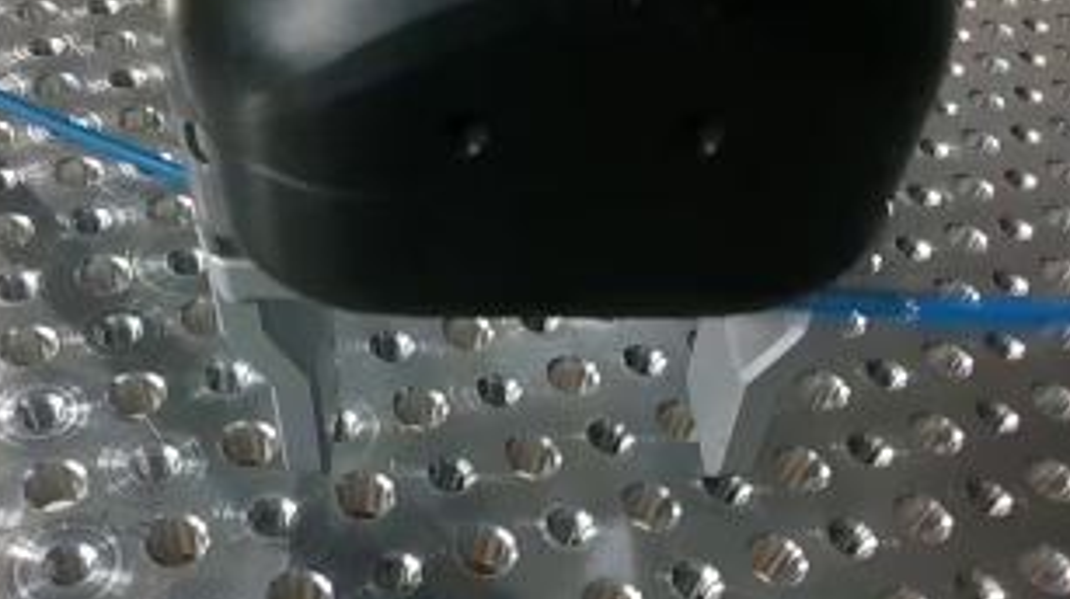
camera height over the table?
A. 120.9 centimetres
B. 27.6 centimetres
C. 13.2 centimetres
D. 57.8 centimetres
C
